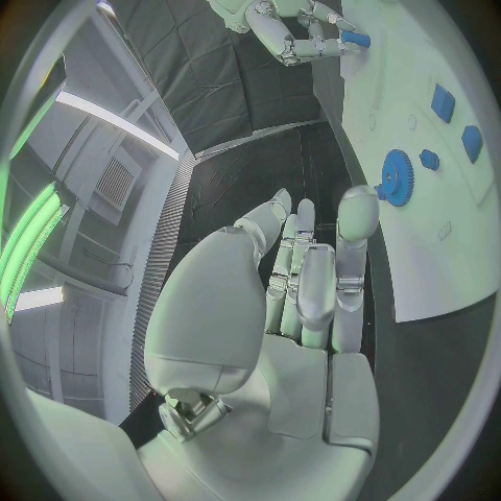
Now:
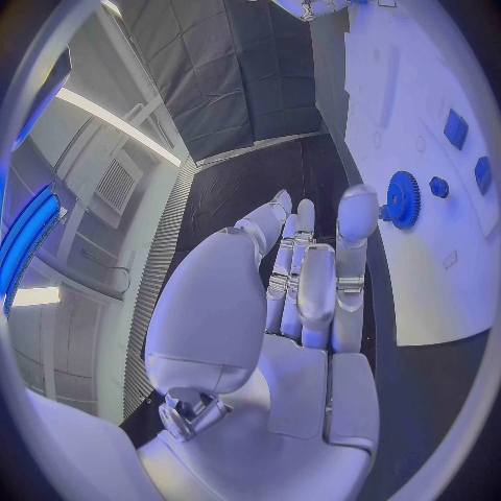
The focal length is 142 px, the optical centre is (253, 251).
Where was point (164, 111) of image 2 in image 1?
[161, 105]
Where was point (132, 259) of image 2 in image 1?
[134, 254]
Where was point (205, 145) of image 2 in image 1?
[203, 137]
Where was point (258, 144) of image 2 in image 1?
[256, 134]
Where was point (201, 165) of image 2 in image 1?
[200, 157]
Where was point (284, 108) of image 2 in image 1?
[282, 96]
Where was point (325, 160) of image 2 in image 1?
[324, 147]
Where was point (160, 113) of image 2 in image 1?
[157, 107]
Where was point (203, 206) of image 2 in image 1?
[203, 197]
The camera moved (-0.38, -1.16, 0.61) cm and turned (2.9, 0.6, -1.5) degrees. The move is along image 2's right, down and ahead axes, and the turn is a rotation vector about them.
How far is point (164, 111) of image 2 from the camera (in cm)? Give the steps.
Match in image 1: (161, 105)
Lens distortion: too large to triangulate
Depth by eye ~ 172.9 cm
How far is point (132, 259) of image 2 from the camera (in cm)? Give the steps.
Match in image 1: (134, 254)
Lens distortion: too large to triangulate
Depth by eye ~ 119.4 cm
